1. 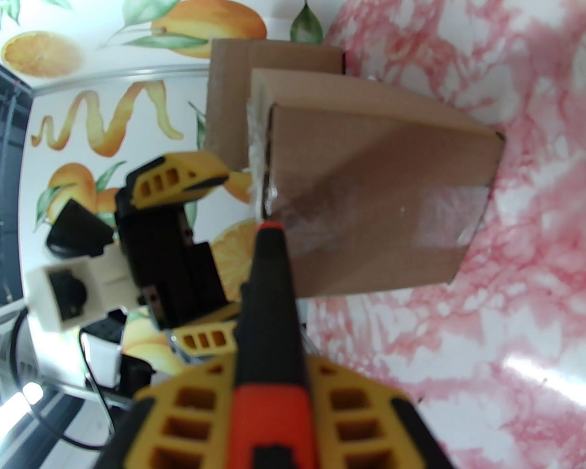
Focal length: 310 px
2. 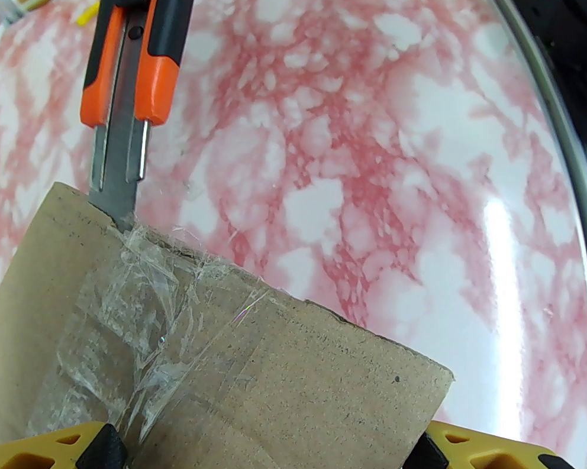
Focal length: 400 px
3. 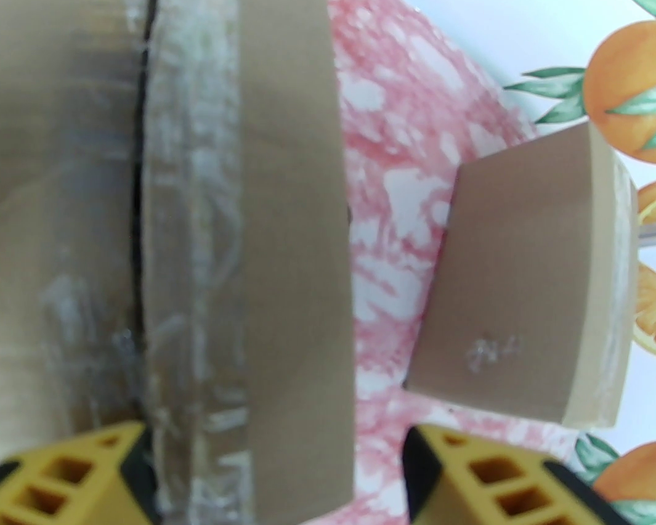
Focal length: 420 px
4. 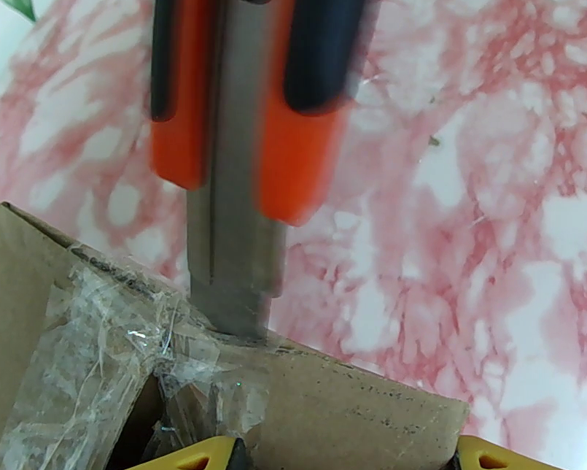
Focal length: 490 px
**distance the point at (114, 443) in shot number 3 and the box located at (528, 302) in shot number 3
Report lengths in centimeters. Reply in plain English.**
Best guess: 27.2 centimeters.

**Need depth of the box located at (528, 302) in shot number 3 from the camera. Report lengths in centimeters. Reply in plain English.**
I'd estimate 26.8 centimeters.

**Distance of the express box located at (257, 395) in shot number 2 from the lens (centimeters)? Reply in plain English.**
That's 8.7 centimeters.

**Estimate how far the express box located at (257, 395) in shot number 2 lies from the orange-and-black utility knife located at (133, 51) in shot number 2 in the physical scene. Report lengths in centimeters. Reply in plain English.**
10.8 centimeters

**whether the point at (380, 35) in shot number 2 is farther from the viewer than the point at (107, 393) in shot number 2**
yes

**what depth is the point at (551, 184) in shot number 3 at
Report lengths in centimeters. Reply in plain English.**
The point at (551, 184) in shot number 3 sits about 28.5 centimeters away.

